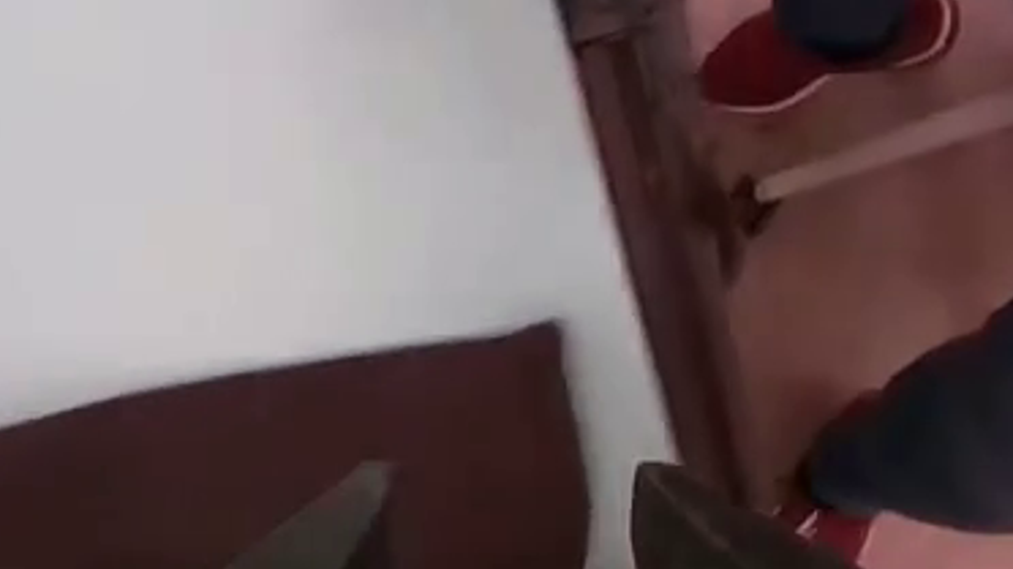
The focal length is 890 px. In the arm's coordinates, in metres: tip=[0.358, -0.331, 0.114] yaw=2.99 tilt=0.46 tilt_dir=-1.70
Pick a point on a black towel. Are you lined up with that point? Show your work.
Black towel: pixel (238, 510)
Going straight down, the gripper lands at: (485, 481)
Gap right in the picture ≈ -0.056 m
Gap up in the picture ≈ -0.006 m
Picture right, in the arm's axes = (cos(yaw), sin(yaw)) = (cos(2.99), sin(2.99)) = (-0.989, 0.151)
Picture up, in the arm's axes = (-sin(yaw), cos(yaw)) = (-0.151, -0.989)
Move = gap right · picture right + gap up · picture up = -0.056 · (-0.989, 0.151) + (-0.006) · (-0.151, -0.989) = (0.056, -0.003) m
New position = tip + move = (0.358, -0.331) + (0.056, -0.003) = (0.414, -0.334) m
Length of the move = √(0.056² + (-0.003)²) = 0.056 m
Lined up (within 0.02 m)? 0.056 ≥ 0.02, so no
